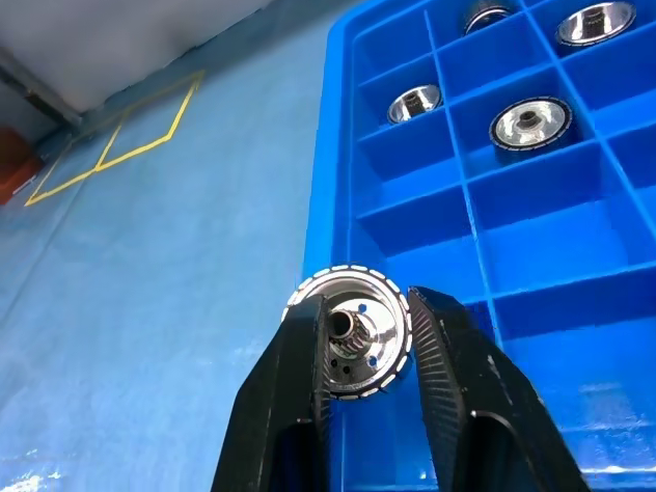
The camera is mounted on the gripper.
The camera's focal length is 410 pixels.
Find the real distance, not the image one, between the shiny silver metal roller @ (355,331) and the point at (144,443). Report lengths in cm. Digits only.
19.4
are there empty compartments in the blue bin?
yes, several of the compartments are empty.
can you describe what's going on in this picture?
a black two-fingered gripper is holding a round, shiny metal part near the edge of a blue divided tray. a few other metal parts sit in the tray's compartments, and the floor around it is blue with yellow lines marked on it.
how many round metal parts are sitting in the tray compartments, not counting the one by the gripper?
four of them
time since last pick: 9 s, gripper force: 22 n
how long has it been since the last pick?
9 seconds
